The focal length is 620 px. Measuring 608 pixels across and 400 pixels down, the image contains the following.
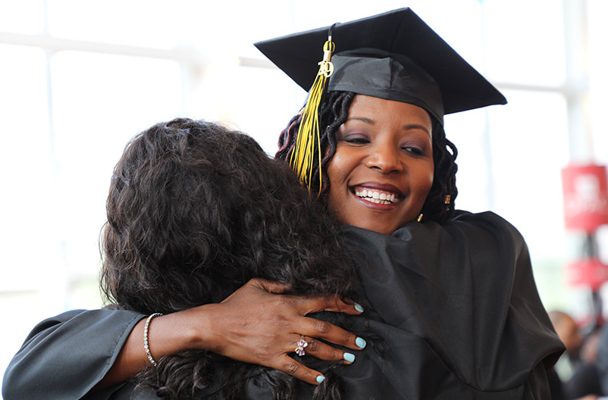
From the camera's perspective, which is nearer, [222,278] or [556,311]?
[222,278]

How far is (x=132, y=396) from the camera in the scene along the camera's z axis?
3.87 feet

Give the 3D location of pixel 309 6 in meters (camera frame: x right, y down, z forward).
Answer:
(0.05, -1.65, 5.23)

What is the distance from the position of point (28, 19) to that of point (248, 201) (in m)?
3.49

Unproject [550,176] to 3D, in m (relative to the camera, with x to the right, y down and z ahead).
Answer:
(2.58, -0.25, 6.46)

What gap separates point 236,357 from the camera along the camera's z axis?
120cm

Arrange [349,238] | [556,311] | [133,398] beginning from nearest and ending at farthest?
[133,398], [349,238], [556,311]

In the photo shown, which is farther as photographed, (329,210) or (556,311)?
(556,311)

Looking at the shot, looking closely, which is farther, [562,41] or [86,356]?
[562,41]

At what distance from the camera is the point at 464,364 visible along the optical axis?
130 cm

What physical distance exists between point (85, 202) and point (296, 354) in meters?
3.25

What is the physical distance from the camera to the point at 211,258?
1217 millimetres

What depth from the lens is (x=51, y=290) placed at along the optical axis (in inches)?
160

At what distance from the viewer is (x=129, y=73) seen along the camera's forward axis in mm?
4383

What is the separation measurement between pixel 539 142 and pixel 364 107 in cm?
550

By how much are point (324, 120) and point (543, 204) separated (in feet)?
17.7

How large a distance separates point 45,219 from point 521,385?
3.44 m

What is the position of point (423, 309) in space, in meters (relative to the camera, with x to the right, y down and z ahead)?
(0.26, 0.24, 1.33)

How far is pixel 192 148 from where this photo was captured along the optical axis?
125 cm

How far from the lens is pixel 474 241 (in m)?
1.51

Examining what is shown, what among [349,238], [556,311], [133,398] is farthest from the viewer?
[556,311]

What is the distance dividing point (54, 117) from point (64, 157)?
28cm

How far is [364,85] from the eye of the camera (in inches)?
60.1
